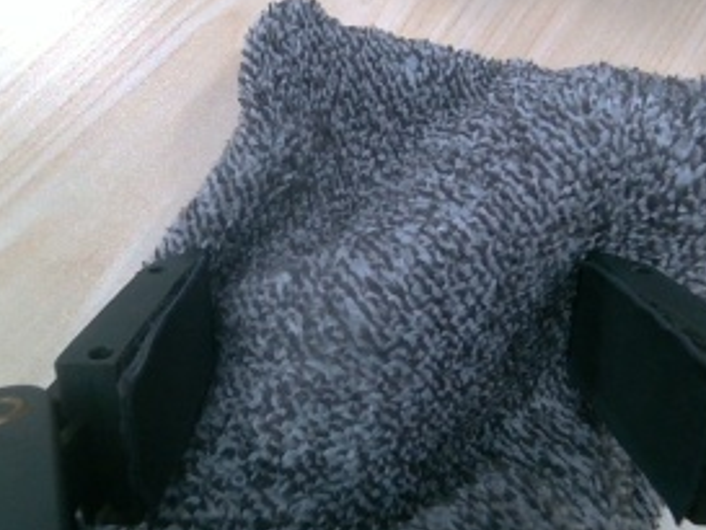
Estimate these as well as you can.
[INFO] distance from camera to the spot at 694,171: 8.9 centimeters.
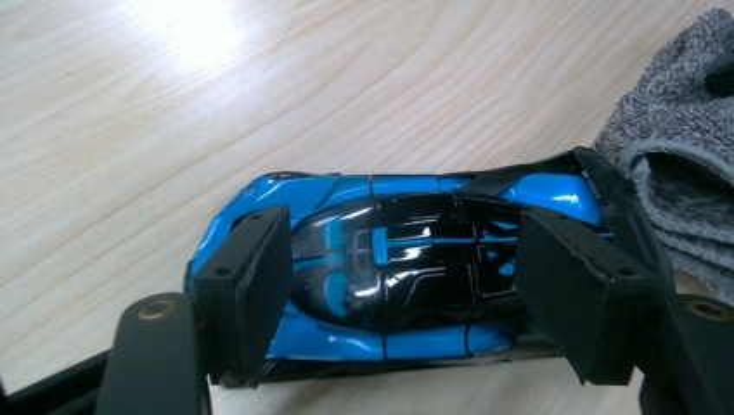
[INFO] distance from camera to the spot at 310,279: 11.6 centimeters.
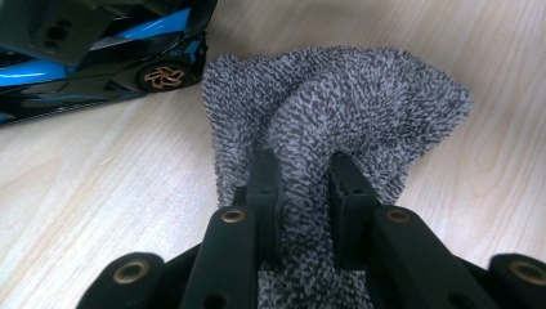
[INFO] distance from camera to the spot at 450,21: 16.8 centimeters.
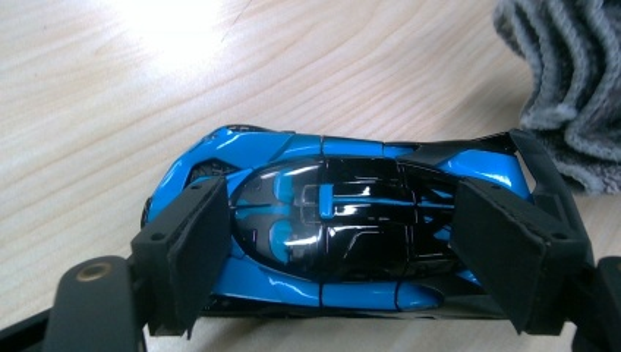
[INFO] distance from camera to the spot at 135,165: 13.5 centimeters.
